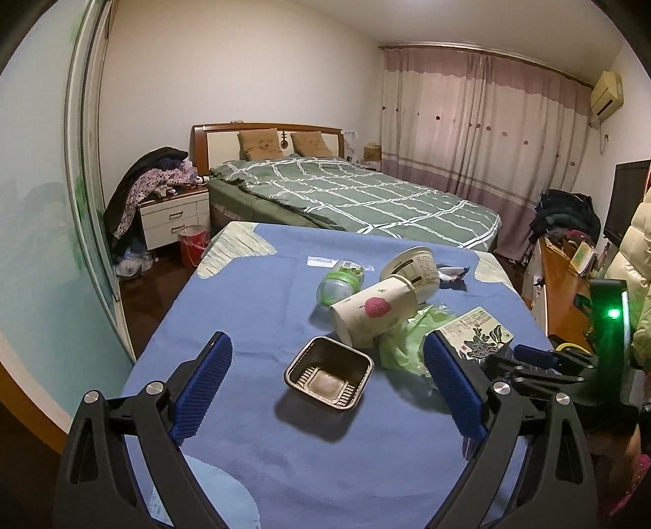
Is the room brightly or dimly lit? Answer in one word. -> Brightly
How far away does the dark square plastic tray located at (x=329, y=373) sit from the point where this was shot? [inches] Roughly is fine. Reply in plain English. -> 10 inches or so.
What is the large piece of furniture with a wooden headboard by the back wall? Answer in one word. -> Bed
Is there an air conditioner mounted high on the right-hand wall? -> Yes, there is one.
